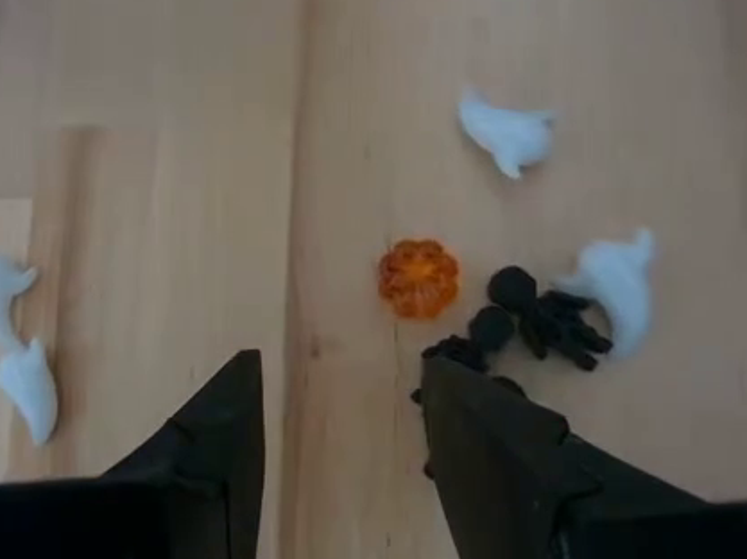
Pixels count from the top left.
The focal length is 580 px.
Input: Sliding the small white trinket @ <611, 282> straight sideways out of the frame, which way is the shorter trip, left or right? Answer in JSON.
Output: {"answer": "right"}
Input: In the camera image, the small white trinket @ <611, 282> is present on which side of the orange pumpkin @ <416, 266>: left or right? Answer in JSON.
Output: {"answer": "right"}
